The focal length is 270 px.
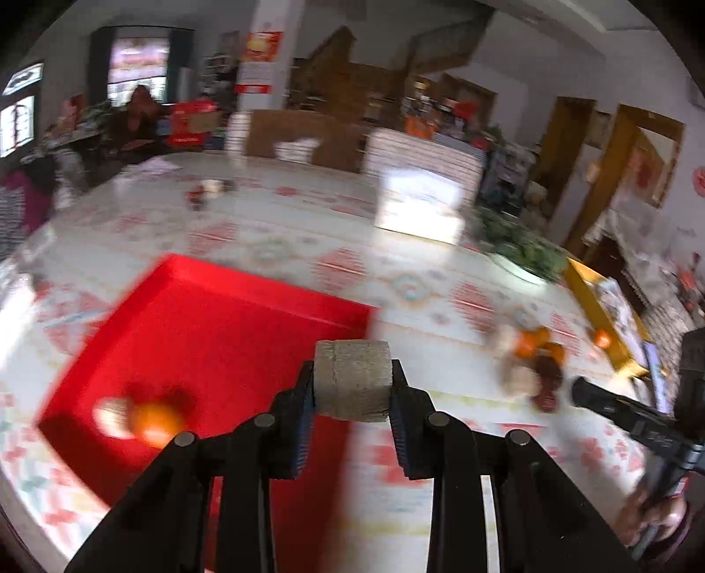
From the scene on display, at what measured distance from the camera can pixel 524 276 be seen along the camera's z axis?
0.411m

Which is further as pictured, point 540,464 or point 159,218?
point 159,218

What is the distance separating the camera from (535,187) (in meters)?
2.868

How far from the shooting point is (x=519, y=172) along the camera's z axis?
3029 mm

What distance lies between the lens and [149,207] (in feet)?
1.225

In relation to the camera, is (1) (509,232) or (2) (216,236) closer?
(2) (216,236)

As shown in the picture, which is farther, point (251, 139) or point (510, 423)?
point (251, 139)

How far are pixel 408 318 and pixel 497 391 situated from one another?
0.409 feet

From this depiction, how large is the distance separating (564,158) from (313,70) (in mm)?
3478

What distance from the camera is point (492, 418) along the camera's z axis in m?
0.210

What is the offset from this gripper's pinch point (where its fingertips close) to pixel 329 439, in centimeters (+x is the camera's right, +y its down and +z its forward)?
(-1.6, 6.7, 4.5)

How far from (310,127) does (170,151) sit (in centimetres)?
222.7

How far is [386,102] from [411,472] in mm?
3803

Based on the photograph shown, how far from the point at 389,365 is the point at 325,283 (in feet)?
0.682

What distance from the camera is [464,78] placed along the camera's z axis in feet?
10.184

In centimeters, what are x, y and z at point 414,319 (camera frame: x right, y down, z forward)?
(6.9, 2.5, 29.1)

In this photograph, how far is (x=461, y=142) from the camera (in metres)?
2.304

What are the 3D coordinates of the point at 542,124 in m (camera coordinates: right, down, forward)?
(2.841, -2.561, 2.671)

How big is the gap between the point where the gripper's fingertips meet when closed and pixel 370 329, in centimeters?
10.7

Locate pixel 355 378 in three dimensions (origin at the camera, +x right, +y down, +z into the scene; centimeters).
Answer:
(0.2, 3.3, 10.5)

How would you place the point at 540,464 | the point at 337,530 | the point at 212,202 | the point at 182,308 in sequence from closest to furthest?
the point at 540,464 < the point at 337,530 < the point at 182,308 < the point at 212,202

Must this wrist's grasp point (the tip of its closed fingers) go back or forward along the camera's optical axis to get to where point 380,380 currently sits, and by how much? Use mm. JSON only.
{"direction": "back", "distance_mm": 26}

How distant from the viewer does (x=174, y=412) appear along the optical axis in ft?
0.462

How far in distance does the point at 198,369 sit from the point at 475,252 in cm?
45.6

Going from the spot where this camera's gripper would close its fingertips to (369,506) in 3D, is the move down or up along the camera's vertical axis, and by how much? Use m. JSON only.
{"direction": "down", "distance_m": 0.107}

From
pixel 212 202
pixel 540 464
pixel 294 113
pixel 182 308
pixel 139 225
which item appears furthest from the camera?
pixel 294 113

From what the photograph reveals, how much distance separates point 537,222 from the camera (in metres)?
2.709
